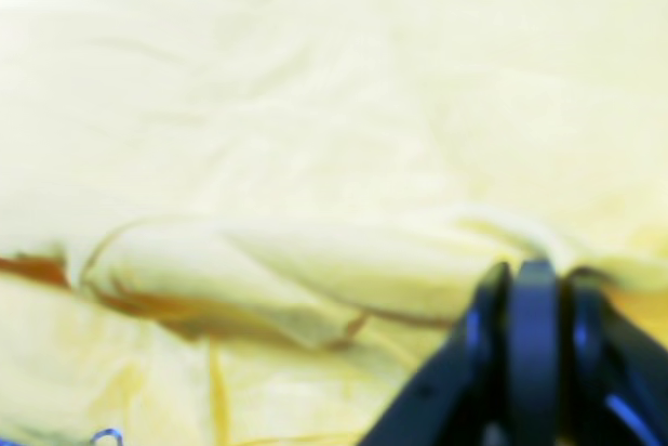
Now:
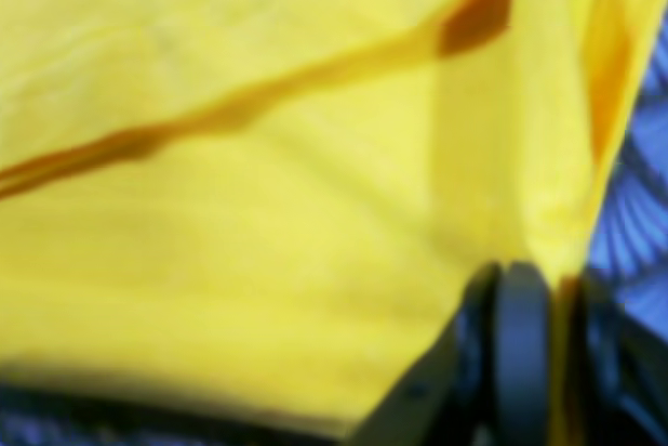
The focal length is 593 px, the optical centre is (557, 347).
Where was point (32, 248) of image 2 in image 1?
out of view
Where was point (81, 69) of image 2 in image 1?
out of view
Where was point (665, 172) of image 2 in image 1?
out of view
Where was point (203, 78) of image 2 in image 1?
out of view
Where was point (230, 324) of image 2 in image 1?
out of view
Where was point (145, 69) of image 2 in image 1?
out of view
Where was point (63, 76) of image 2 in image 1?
out of view
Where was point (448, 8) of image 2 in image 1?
out of view
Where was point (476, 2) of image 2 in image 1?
out of view
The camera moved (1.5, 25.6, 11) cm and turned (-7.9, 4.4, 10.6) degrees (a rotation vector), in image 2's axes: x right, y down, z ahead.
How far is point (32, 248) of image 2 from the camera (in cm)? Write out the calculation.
In image 1: out of view, so can't triangulate
Estimated depth ≈ 13.5 cm
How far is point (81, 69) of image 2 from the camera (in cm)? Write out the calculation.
In image 1: out of view, so can't triangulate
Estimated depth ≈ 12.8 cm
